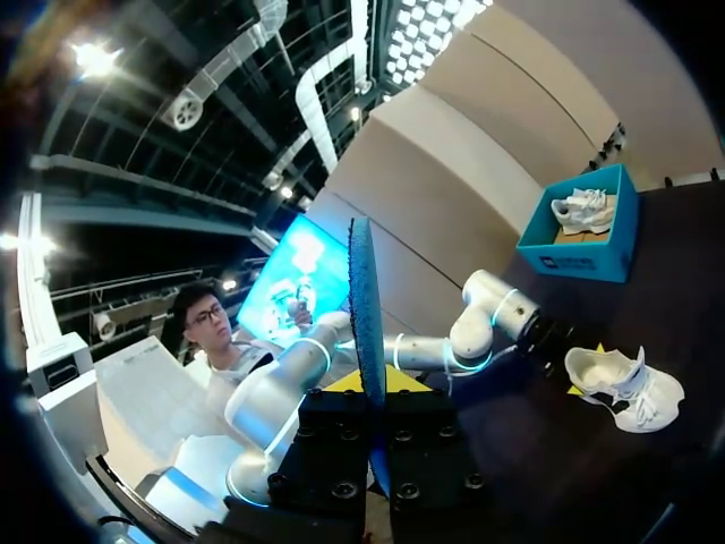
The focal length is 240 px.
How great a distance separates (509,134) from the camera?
166.4cm

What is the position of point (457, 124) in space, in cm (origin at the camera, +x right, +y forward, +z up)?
(67.3, 165.3, 132.5)

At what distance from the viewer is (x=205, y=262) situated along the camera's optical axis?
571.9 cm

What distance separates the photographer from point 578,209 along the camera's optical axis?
19.97 inches

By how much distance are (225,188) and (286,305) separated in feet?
18.41

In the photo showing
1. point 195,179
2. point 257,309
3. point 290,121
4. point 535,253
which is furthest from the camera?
point 290,121

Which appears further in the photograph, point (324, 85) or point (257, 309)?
point (324, 85)

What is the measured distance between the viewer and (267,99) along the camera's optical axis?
393.4 cm

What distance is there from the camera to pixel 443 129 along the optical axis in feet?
5.21

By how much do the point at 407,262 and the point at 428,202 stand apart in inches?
20.76

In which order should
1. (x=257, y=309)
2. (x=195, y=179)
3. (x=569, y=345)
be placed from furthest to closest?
(x=195, y=179), (x=257, y=309), (x=569, y=345)

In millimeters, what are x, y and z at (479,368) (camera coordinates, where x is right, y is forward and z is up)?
(229, 478, -203)

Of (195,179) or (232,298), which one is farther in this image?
(232,298)

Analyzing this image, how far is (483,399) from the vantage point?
58.8 cm

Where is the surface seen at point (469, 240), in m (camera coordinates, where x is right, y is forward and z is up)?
(0.726, 1.792, 0.304)

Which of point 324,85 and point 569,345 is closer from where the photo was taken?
point 569,345

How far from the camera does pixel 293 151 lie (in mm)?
5542

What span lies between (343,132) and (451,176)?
19.252 feet

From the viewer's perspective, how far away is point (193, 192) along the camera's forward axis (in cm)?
425.9

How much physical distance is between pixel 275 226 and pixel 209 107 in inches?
178.70

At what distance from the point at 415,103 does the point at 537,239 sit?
1.60 metres

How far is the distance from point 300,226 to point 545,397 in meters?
1.68

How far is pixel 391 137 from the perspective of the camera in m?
1.52
